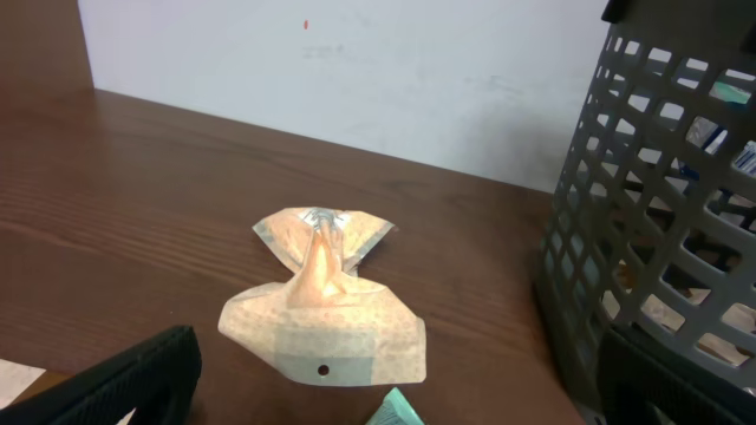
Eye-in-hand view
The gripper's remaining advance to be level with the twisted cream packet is 12.8 centimetres.
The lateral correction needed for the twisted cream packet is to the left.
